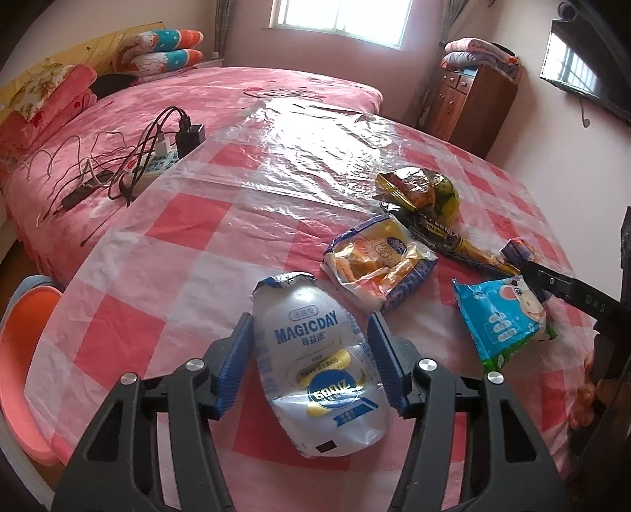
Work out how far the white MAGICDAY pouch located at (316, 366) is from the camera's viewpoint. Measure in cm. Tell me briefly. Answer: Close to 9.4 cm.
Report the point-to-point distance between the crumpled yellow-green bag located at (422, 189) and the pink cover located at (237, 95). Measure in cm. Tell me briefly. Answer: About 82.2 cm apart.
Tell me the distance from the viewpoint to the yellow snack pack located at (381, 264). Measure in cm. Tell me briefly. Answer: 15.5 cm, roughly.
